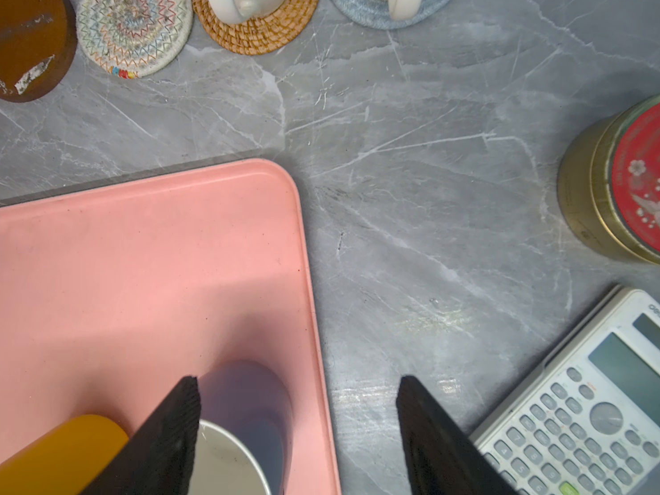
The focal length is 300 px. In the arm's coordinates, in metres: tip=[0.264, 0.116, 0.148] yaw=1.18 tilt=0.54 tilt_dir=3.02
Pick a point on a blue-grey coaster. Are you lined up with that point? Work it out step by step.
Blue-grey coaster: pixel (368, 11)
Going straight down, the gripper lands at: (328, 301)
Error right in the image ≈ 0.034 m
Error up in the image ≈ 0.207 m
Image right, in the arm's axes = (cos(yaw), sin(yaw)) = (cos(1.18), sin(1.18)) = (0.381, 0.925)
Image up, in the arm's axes = (-sin(yaw), cos(yaw)) = (-0.925, 0.381)
Move = error right × image right + error up × image up = 0.034 × (0.381, 0.925) + 0.207 × (-0.925, 0.381) = (-0.179, 0.110) m
New position = tip + move = (0.264, 0.116) + (-0.179, 0.110) = (0.085, 0.226) m
Distance to move = √((-0.179)² + 0.110²) = 0.210 m
Lined up (within 0.02 m)? 0.210 ≥ 0.02, so no
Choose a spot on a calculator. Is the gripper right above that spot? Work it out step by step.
Calculator: pixel (629, 383)
Going straight down, the gripper lands at: (328, 301)
Error right in the image ≈ 0.190 m
Error up in the image ≈ -0.042 m
Image right, in the arm's axes = (cos(yaw), sin(yaw)) = (cos(1.18), sin(1.18)) = (0.381, 0.925)
Image up, in the arm's axes = (-sin(yaw), cos(yaw)) = (-0.925, 0.381)
Move = error right × image right + error up × image up = 0.190 × (0.381, 0.925) + (-0.042) × (-0.925, 0.381) = (0.111, 0.160) m
New position = tip + move = (0.264, 0.116) + (0.111, 0.160) = (0.375, 0.276) m
Distance to move = √(0.111² + 0.160²) = 0.195 m
Lined up (within 0.02 m)? 0.195 ≥ 0.02, so no
